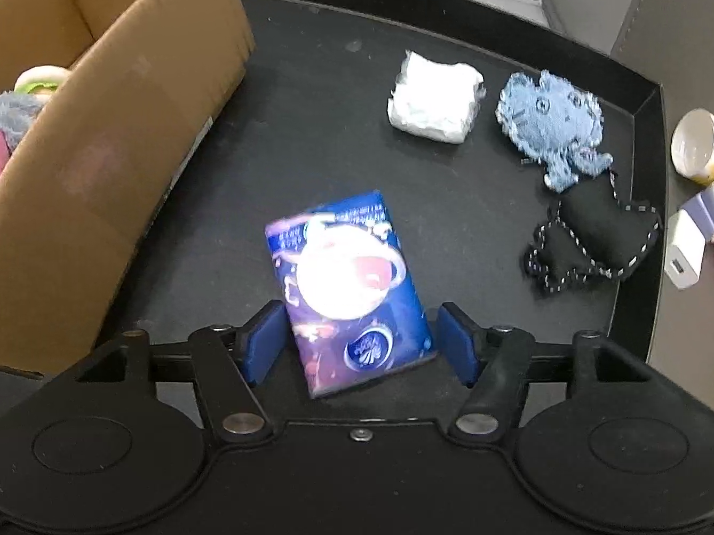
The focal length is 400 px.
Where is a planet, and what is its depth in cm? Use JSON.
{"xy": [350, 283], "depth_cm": 13.4}
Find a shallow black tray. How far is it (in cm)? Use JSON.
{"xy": [457, 22], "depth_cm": 21.6}
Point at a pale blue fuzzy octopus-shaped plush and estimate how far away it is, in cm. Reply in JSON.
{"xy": [553, 123], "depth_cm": 18.3}
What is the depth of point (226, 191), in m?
0.185
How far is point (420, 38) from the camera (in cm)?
22.8
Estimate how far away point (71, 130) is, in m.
0.107
